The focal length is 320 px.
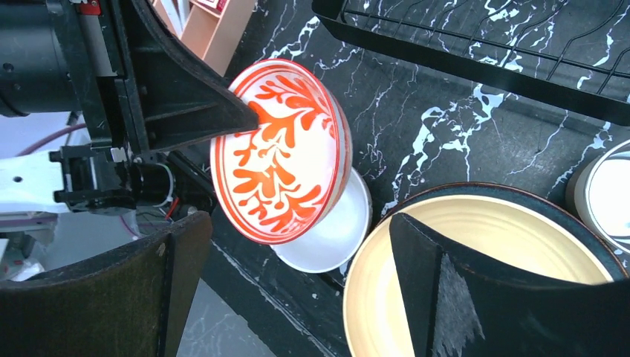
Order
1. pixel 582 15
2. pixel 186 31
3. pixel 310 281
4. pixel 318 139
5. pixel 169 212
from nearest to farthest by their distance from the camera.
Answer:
pixel 318 139 < pixel 582 15 < pixel 310 281 < pixel 186 31 < pixel 169 212

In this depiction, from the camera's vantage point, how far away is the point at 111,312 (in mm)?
77

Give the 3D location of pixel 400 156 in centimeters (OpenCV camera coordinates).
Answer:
(8.8, -2.6, 33.6)

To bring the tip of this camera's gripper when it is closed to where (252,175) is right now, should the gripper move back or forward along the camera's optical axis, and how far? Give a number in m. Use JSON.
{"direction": "forward", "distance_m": 0.096}

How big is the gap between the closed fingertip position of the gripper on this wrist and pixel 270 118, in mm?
113

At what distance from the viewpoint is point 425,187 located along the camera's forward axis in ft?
1.06

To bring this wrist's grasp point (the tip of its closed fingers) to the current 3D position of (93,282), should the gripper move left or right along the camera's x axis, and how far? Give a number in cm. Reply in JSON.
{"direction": "left", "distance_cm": 4.2}

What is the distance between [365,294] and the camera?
0.29 metres

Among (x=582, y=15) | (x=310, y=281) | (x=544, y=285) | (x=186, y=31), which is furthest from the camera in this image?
(x=186, y=31)

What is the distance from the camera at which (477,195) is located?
0.25 metres

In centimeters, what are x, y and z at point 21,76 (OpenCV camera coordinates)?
(-14.2, -5.1, 15.4)

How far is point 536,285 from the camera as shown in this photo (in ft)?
0.20

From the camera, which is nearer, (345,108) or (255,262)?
(345,108)

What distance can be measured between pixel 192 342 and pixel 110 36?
17.19 inches

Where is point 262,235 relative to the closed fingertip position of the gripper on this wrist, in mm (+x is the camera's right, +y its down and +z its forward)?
(-27, 18, 63)

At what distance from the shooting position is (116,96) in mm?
178

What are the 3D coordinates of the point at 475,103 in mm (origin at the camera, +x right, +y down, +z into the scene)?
(153, -75, 306)

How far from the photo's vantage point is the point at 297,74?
19.5cm

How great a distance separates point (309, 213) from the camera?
21.4 cm

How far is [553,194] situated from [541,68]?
0.365 feet

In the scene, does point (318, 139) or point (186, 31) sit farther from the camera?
point (186, 31)

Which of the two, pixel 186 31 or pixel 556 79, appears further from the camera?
pixel 186 31

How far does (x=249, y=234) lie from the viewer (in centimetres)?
21.4

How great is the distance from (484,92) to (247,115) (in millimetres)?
224

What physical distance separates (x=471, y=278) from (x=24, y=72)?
208 mm

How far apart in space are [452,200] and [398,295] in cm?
10.0

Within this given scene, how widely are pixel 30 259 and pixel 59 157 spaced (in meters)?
0.49
